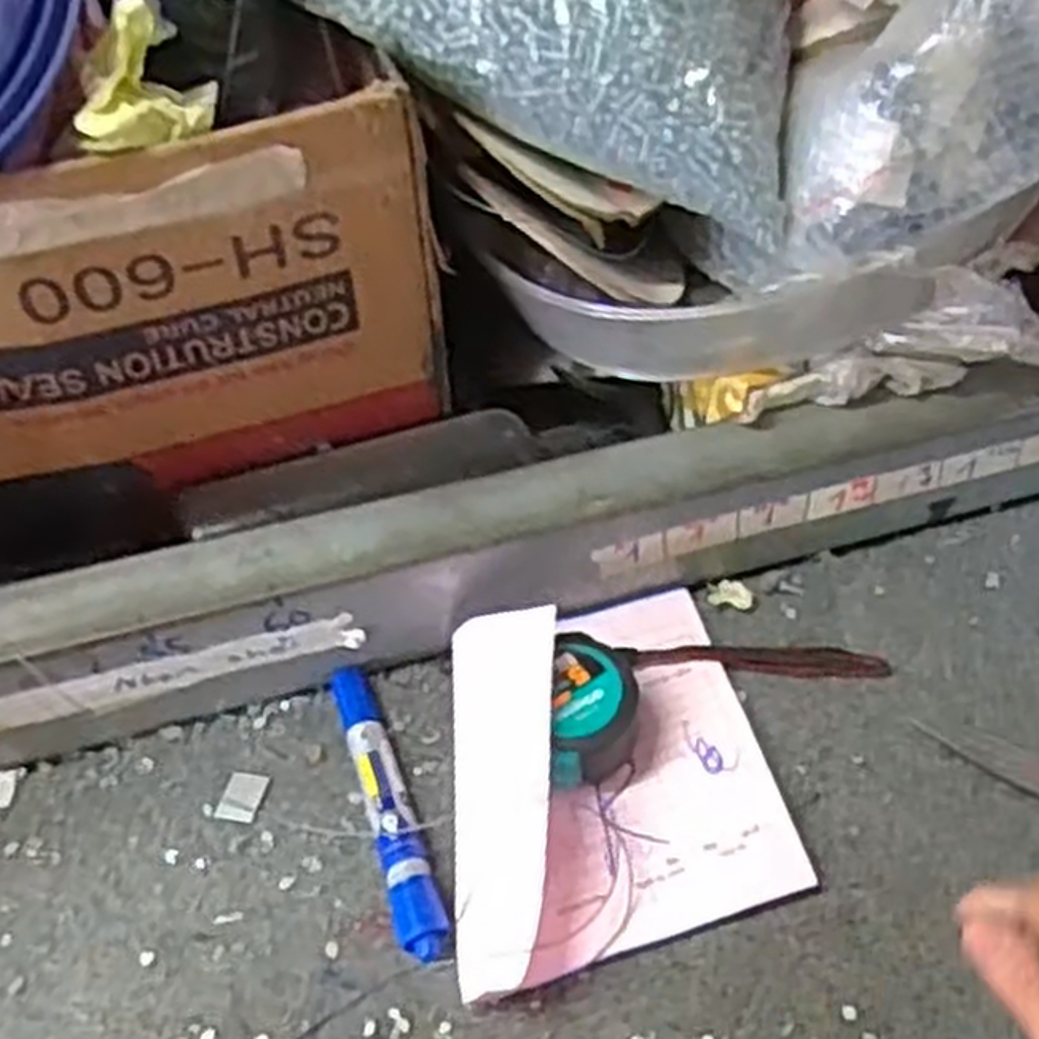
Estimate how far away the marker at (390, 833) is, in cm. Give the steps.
Edge pixels: (354, 668), (432, 963)
True size parallel to the image plane ≈ 13.2 cm
Apparent size = √((432 - 354)² + (963 - 668)²) = 305 px
Focal length ≈ 1190 px
Depth = focal length × true size / apparent size = 1190 × 13.2 / 305 = 51.5 cm
